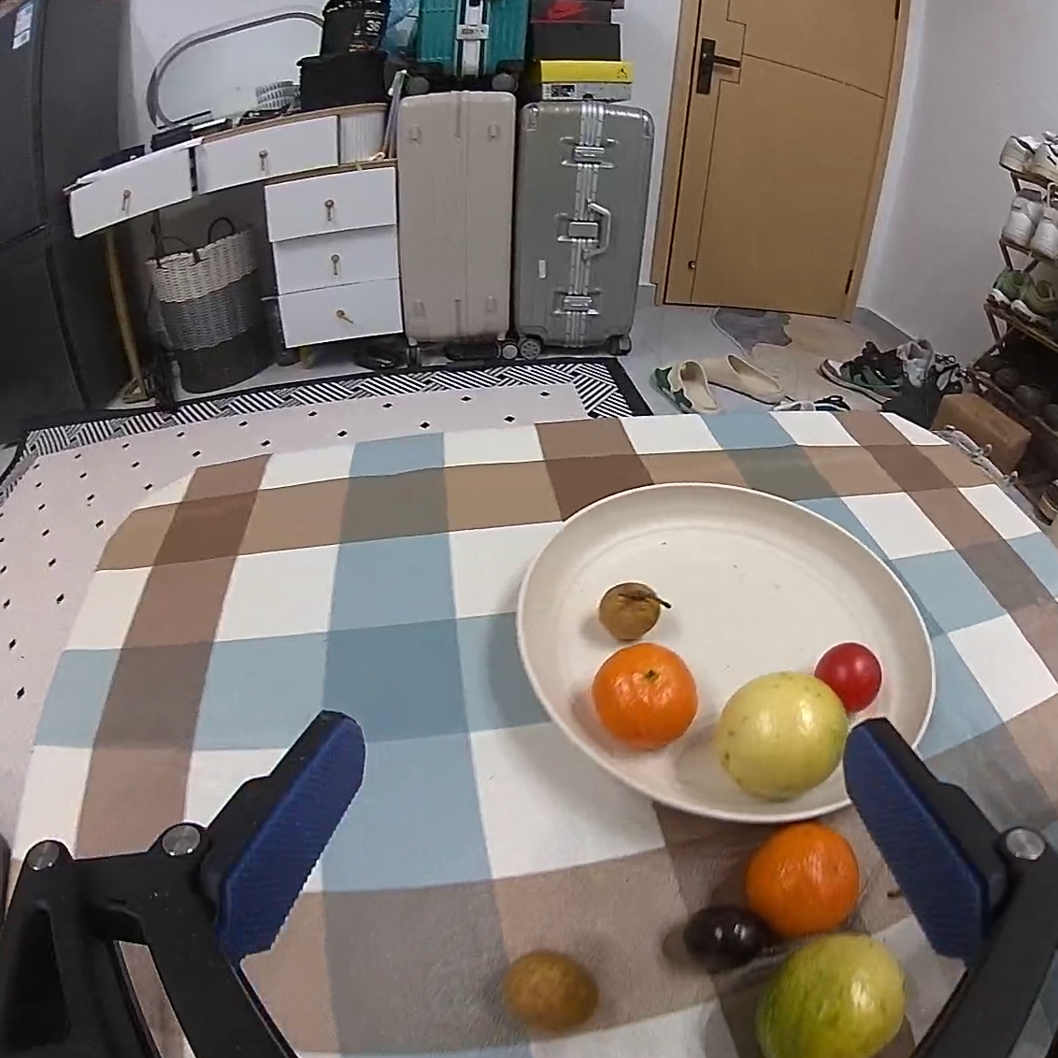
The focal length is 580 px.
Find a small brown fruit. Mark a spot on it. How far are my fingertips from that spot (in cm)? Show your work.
Where the fingertips would meet: at (600, 703), depth: about 13.1 cm
Small brown fruit: at (630, 609), depth: about 30.2 cm
Forward = object depth - fingertip depth = 30.2 - 13.1 = 17.1 cm
Right of the fingertips: about 1.5 cm
Down from the fingertips: about -0.5 cm
Total distance = sqrt(forward^2 + right^2 + down^2) = sqrt(17.1^2 + 1.5^2 + (-0.5)^2) = 17.2 cm
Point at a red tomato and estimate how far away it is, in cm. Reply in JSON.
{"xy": [848, 675], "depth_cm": 27.0}
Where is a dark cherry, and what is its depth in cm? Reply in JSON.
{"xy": [722, 939], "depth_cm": 18.1}
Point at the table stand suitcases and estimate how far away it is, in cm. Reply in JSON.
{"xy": [525, 220], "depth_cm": 152.7}
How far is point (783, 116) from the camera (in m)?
1.894
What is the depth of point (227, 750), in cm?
23.8
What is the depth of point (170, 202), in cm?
110.6
